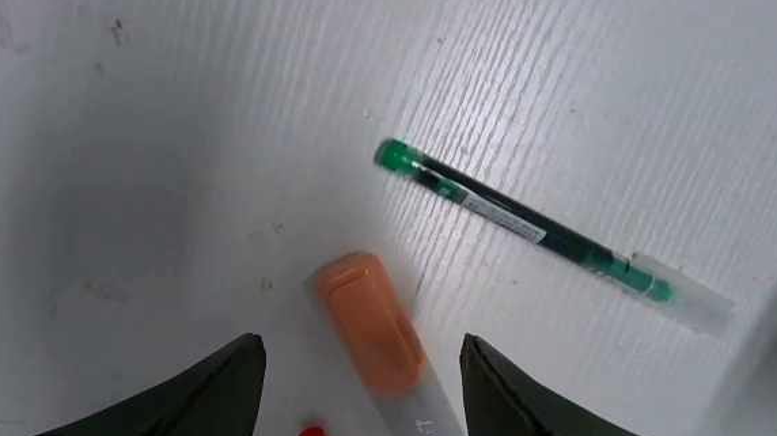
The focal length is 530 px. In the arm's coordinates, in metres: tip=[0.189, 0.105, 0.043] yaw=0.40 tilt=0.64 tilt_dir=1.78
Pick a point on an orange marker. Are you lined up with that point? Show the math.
Orange marker: pixel (383, 385)
Going straight down, the gripper lands at: (354, 320)
Offset right in the image ~ 0.010 m
Offset up in the image ~ -0.024 m
Image right, in the arm's axes = (cos(yaw), sin(yaw)) = (cos(0.40), sin(0.40)) = (0.921, 0.389)
Image up, in the arm's axes = (-sin(yaw), cos(yaw)) = (-0.389, 0.921)
Move = offset right * image right + offset up * image up = 0.010 * (0.921, 0.389) + (-0.024) * (-0.389, 0.921) = (0.019, -0.018) m
New position = tip + move = (0.189, 0.105) + (0.019, -0.018) = (0.208, 0.087) m
Distance to move = sqrt(0.019**2 + (-0.018)**2) = 0.026 m
Lined up (within 0.02 m)? 0.026 >= 0.02, so no
